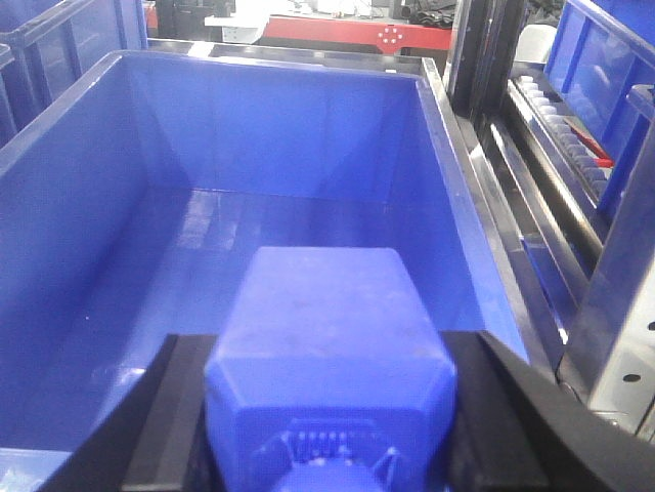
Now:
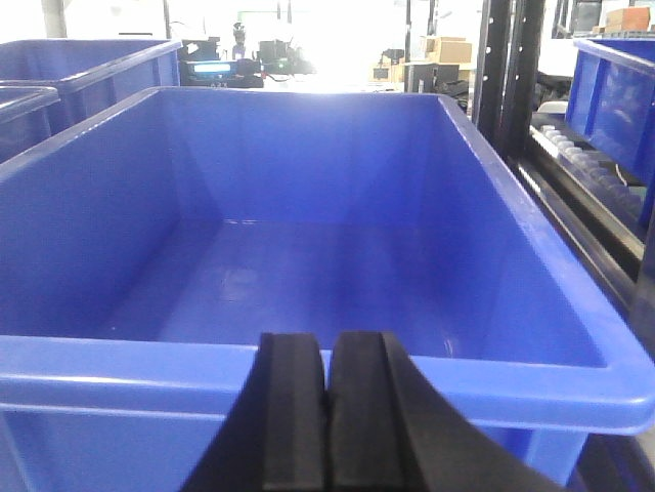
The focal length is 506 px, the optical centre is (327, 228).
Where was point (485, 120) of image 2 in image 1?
[464, 75]
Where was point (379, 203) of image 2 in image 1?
[350, 178]
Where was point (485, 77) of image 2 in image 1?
[469, 27]
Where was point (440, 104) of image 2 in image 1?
[416, 88]
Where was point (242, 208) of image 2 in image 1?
[212, 178]
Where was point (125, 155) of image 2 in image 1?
[90, 140]
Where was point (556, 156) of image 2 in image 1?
[528, 120]
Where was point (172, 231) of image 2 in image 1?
[141, 202]
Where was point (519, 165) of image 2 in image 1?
[492, 124]
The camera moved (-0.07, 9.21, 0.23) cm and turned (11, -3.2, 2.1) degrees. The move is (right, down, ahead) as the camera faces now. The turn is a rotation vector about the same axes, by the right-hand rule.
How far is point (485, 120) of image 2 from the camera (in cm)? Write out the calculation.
Match in image 1: (464, 75)
Lens distortion: small
With the camera's turn undone = (464, 75) rotated by (-11, 3.2, -2.1) degrees = (485, 170)
Disparity in y = 170 - 120 = 50 px
Pixels from centre = 170 - 228 = -58 px
Depth = (focal length * move down - pixels from centre * move ahead) / disparity = (506 * 9.21 - (-58) * 0.23) / 50 = (4660.26 - (-13.34)) / 50 = 4673.6 / 50 = 93.5 cm
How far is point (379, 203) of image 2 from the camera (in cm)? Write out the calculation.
Match in image 1: (350, 178)
Lens distortion: small
With the camera's turn undone = (350, 178) rotated by (-11, 3.2, -2.1) degrees = (378, 274)
Disparity in y = 274 - 203 = 71 px
Pixels from centre = 274 - 228 = 46 px
Depth = (focal length * move down - pixels from centre * move ahead) / disparity = (506 * 9.21 - 46 * 0.23) / 71 = (4660.26 - 10.58) / 71 = 4649.68 / 71 = 65.5 cm
